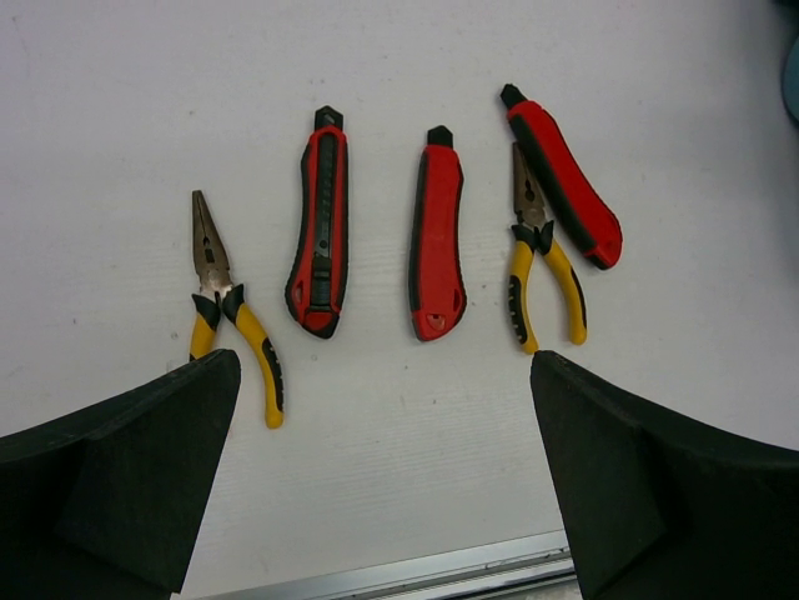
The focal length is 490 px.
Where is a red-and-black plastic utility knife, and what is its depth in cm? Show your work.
Position in the image: (317, 281)
Opposite edges: (310, 331), (336, 111)
Span in the image = sqrt((336 - 310)^2 + (331 - 111)^2) = 222 px
Real span: about 15.3 cm
Distance from the camera = focal length * real span / span in the image = 490 * 15.3 / 222 = 33.8 cm
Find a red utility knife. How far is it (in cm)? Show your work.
Position in the image: (437, 290)
Opposite edges: (432, 129), (438, 336)
Span in the image = sqrt((438 - 432)^2 + (336 - 129)^2) = 207 px
Real span: about 15.3 cm
Distance from the camera = focal length * real span / span in the image = 490 * 15.3 / 207 = 36.2 cm
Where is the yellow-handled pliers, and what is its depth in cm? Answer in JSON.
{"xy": [220, 296], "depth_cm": 31.4}
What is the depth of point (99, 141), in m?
0.32
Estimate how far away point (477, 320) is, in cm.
35.9
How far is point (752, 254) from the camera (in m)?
0.41
